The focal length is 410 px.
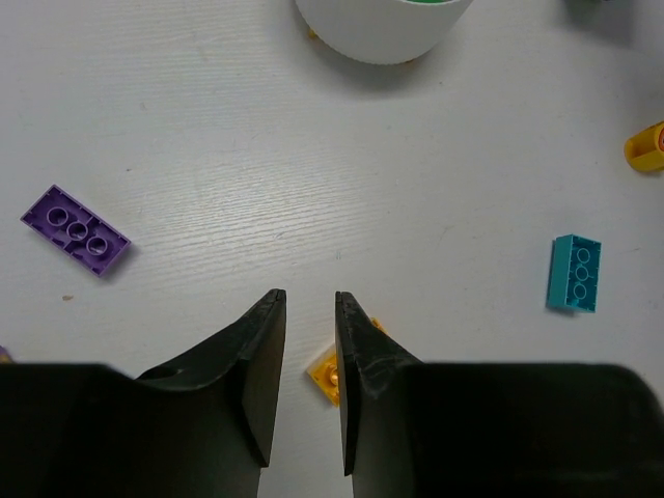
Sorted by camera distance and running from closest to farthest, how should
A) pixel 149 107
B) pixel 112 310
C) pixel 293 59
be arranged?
pixel 112 310 < pixel 149 107 < pixel 293 59

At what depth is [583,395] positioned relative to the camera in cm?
3.2

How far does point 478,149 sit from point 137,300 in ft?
1.030

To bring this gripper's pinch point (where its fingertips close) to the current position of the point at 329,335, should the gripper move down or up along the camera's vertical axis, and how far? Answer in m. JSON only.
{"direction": "down", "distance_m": 0.048}

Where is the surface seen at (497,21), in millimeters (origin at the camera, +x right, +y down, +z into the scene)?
(169, -227, 394)

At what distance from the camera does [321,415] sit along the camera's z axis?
31.0 centimetres

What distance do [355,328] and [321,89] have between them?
0.288m

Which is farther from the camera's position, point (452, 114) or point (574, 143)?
point (574, 143)

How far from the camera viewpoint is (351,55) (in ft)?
1.085

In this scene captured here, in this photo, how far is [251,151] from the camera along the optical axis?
0.325 metres

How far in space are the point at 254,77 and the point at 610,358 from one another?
1.324 ft

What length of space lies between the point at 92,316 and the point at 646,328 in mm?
482

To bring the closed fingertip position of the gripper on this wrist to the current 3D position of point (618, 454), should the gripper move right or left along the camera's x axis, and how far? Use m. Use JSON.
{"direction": "right", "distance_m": 0.027}

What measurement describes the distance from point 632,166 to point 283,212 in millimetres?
354

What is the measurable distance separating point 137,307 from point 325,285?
140 millimetres

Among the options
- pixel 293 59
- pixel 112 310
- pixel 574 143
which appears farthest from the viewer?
pixel 574 143

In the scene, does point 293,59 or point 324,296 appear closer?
point 324,296

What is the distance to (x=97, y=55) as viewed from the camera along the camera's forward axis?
31.0 centimetres

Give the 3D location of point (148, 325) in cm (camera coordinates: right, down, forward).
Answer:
(-12.7, 5.2, 29.3)

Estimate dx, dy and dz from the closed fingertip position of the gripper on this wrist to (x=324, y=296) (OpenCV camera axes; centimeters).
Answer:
(0.5, 1.7, 17.3)

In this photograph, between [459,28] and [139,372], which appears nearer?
[139,372]

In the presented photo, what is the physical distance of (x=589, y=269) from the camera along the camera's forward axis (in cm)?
35.9

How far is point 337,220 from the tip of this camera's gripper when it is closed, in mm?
189

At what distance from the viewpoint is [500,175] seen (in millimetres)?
371

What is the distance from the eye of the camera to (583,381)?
33mm

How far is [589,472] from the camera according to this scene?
2.9 cm

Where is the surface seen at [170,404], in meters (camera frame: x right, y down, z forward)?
(-0.017, 0.017, 0.045)
